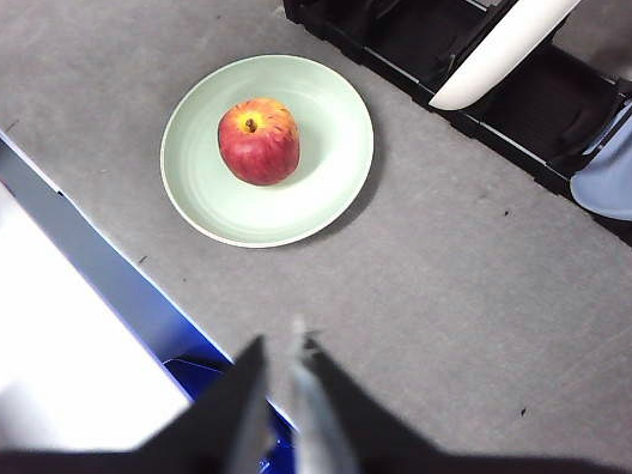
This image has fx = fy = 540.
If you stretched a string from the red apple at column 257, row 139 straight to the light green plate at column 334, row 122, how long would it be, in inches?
That's roughly 3.9 inches.
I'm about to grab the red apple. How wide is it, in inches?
Maybe 2.7 inches.
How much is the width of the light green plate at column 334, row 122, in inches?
About 7.9 inches across.
